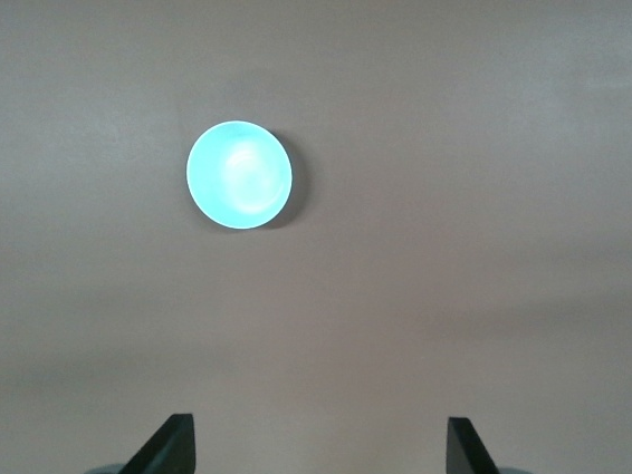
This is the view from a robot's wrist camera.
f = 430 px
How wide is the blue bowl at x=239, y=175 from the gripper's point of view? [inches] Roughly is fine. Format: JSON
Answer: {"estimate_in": 5}
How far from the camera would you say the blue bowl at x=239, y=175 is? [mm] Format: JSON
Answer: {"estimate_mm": 528}
